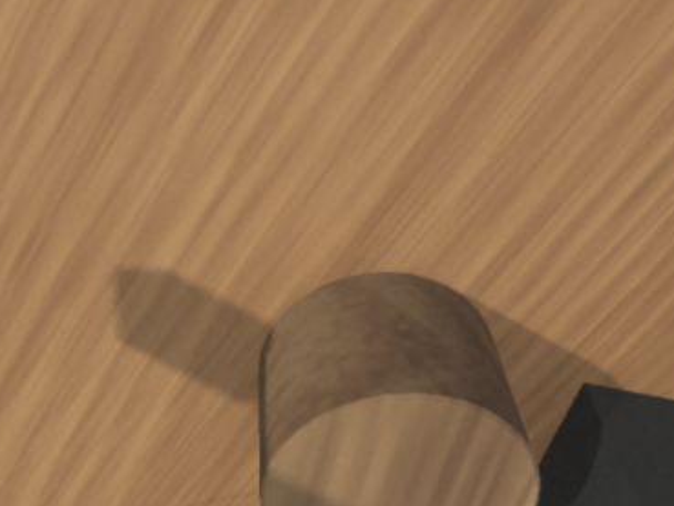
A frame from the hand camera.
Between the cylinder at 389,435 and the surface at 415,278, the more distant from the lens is the surface at 415,278.
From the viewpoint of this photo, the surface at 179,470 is 168 mm away.
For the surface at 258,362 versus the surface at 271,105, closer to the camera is the surface at 271,105.
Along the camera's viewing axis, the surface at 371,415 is 125 mm out.
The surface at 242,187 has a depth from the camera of 138 mm.
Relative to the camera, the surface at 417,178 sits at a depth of 140 mm.
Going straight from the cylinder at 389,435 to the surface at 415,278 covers 29 mm.
